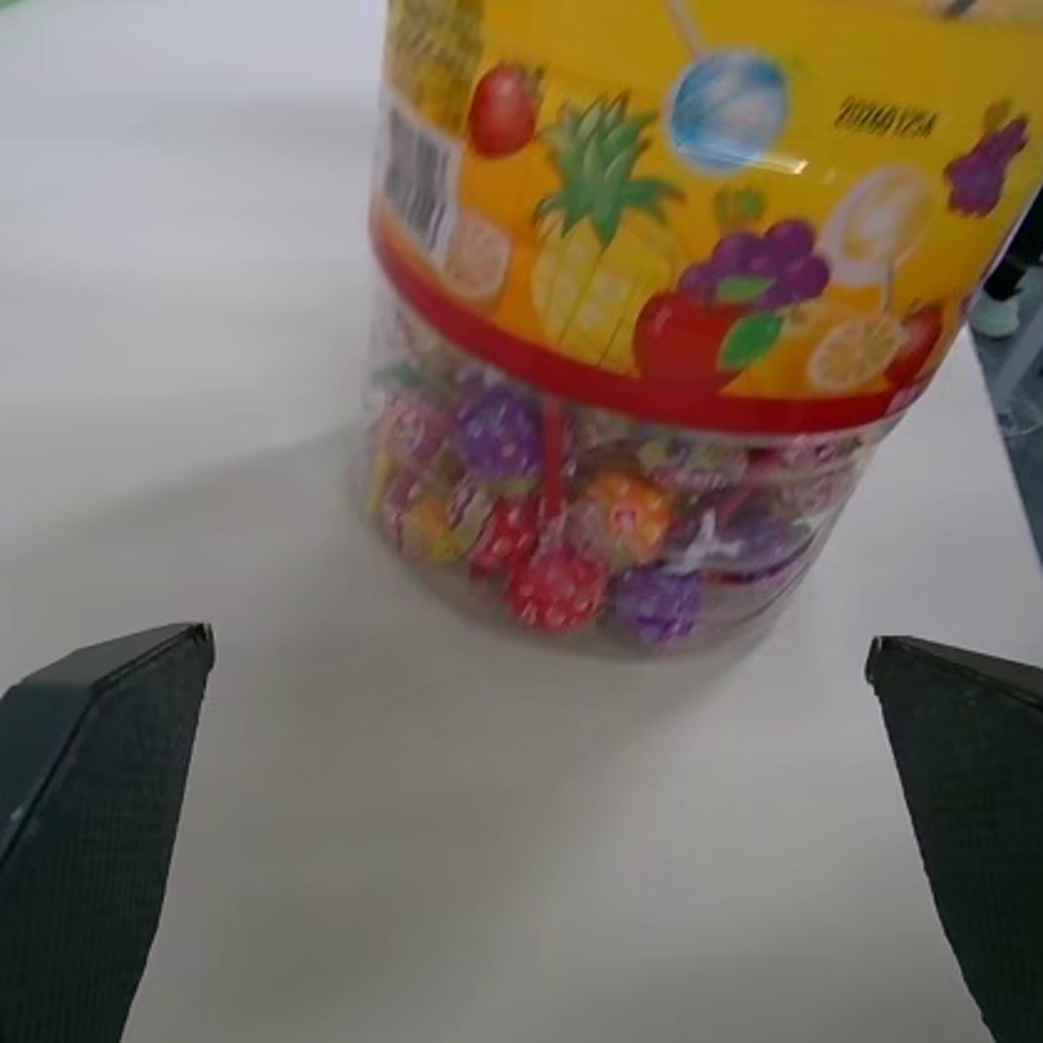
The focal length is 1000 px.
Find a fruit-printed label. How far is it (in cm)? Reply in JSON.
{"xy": [701, 212], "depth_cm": 14.9}
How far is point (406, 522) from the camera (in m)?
0.221
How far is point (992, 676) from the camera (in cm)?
8.3
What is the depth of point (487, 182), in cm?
15.9
